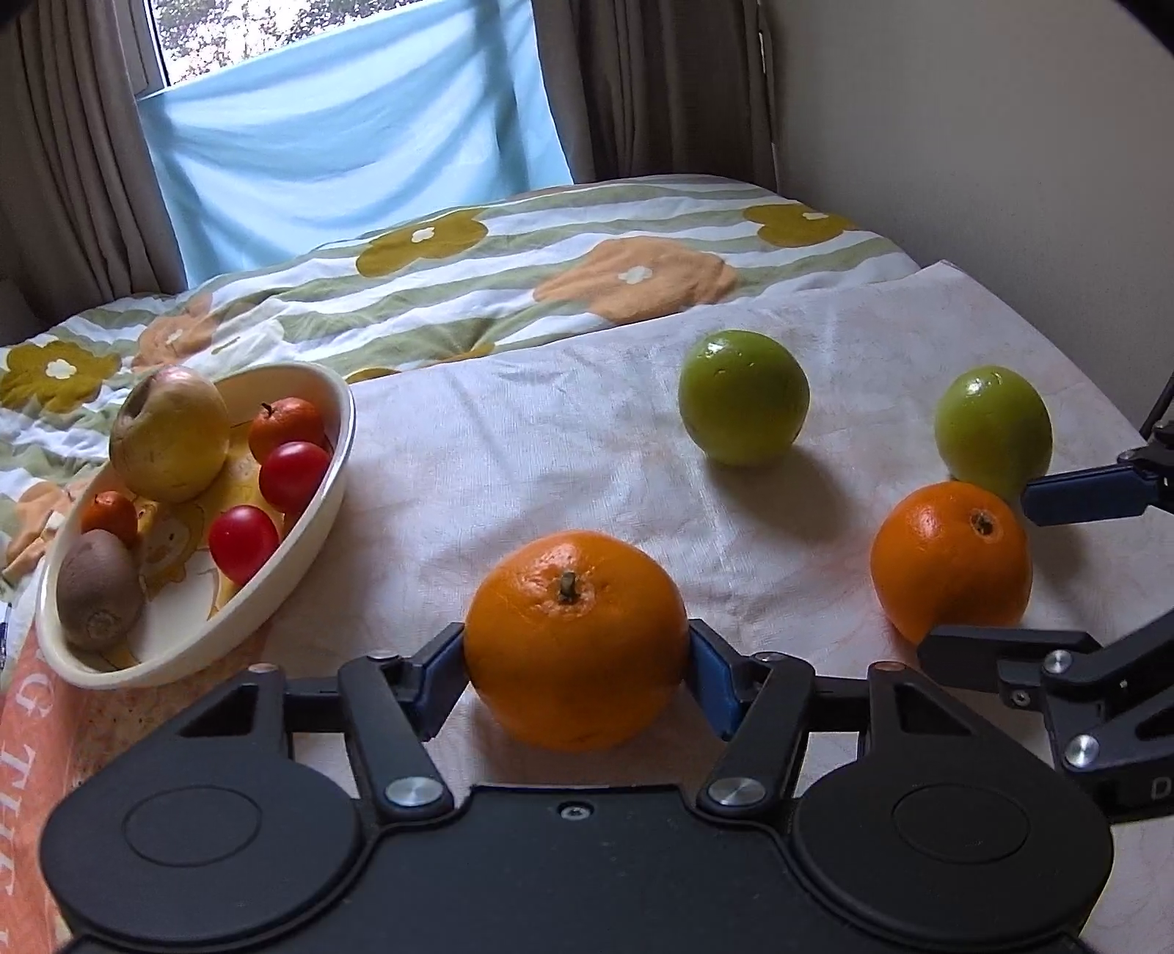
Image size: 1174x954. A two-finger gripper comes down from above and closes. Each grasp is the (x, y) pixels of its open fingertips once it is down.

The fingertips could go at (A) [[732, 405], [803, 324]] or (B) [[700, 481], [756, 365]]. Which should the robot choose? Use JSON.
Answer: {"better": "B", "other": "finger_hits_object"}

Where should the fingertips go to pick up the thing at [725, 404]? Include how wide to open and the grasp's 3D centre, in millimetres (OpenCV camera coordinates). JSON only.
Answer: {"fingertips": [[669, 391], [820, 440]], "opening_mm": 67, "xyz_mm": [68, -39, 212]}

